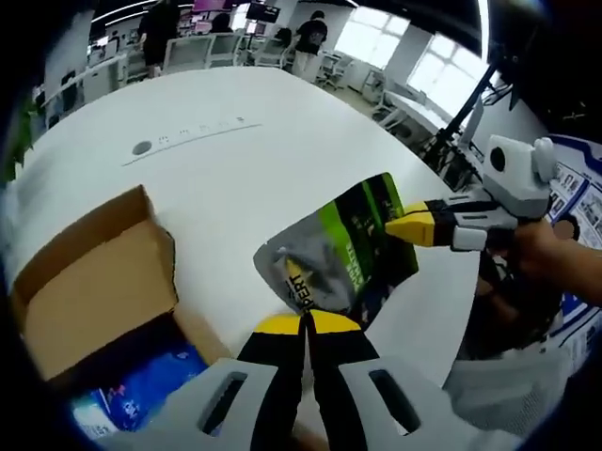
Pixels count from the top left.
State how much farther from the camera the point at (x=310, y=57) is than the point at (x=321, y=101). 1.984 m
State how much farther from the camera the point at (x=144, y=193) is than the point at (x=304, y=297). 0.026 m
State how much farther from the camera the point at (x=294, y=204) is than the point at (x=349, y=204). 0.116 m
